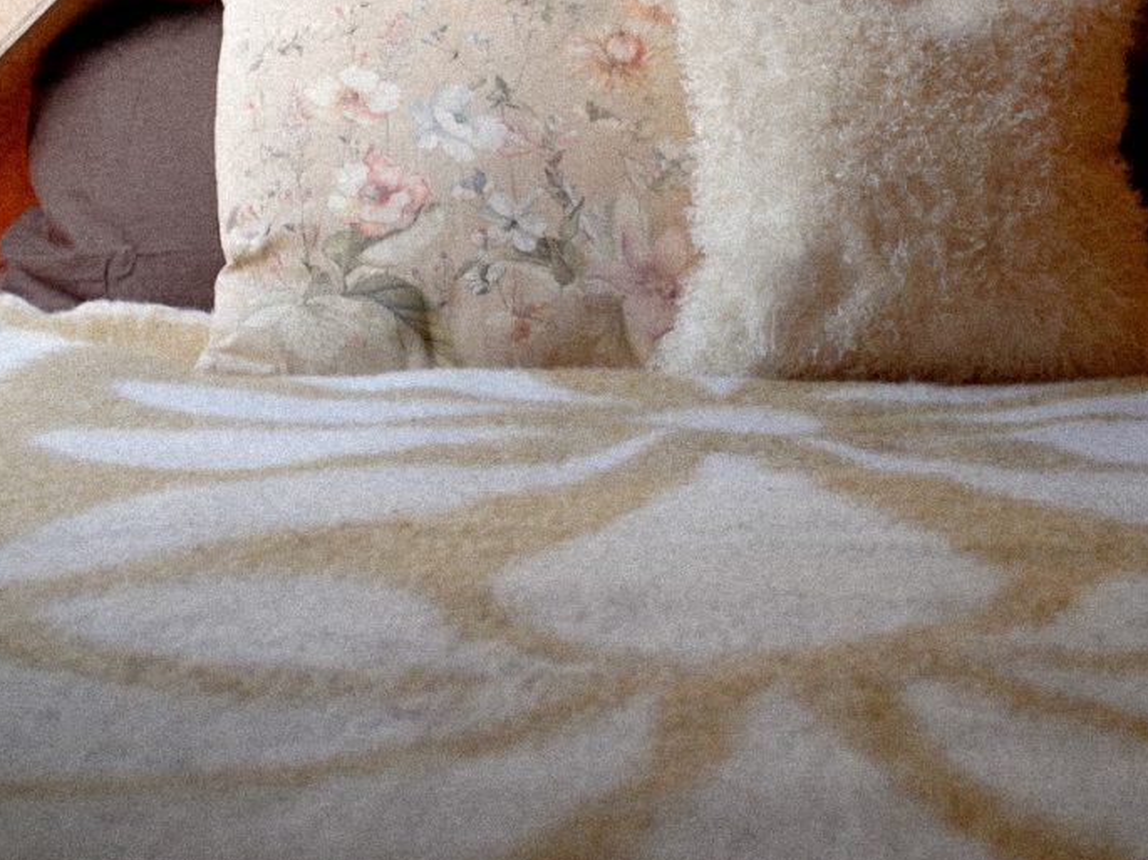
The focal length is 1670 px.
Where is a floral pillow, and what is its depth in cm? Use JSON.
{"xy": [449, 175], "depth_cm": 155.5}
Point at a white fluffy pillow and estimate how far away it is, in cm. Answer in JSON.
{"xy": [914, 168], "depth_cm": 144.1}
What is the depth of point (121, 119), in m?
1.73
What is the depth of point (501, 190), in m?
1.55
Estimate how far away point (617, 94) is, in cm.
160.2
